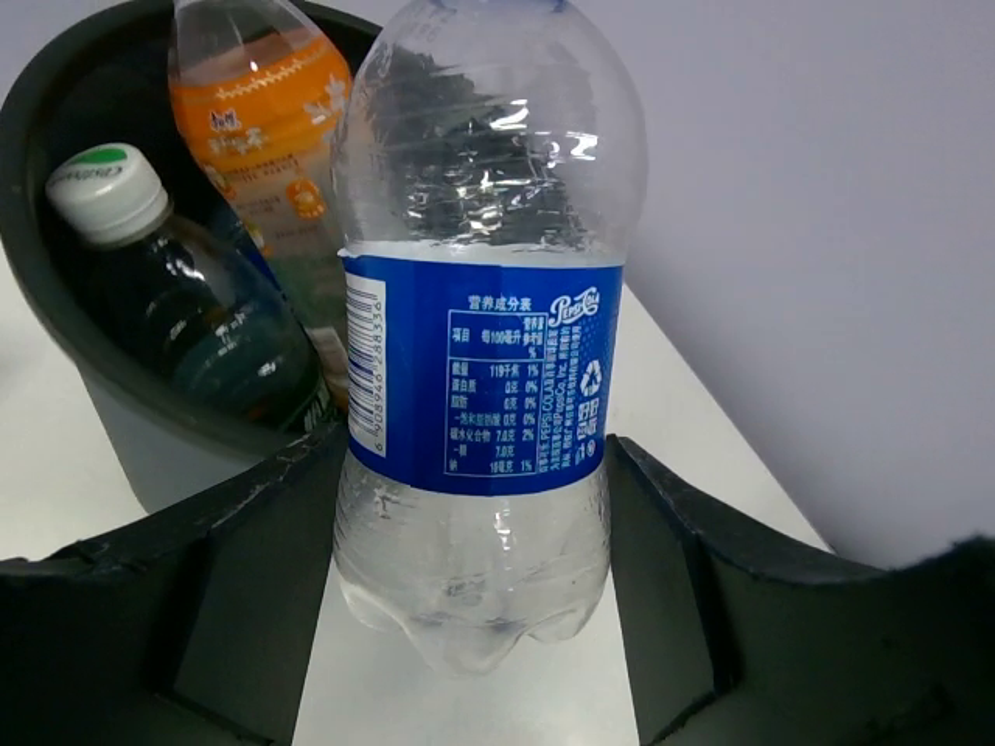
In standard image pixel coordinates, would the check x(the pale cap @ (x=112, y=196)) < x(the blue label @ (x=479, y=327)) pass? Yes
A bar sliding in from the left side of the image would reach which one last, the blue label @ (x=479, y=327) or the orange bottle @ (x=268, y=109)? The blue label
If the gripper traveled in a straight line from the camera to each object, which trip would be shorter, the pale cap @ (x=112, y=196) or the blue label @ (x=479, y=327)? The blue label
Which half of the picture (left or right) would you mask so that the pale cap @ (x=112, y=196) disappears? Left
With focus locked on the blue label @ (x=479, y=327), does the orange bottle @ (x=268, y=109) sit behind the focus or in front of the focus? Behind the focus
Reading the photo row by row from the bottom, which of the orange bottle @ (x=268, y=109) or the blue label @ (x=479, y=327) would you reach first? The blue label
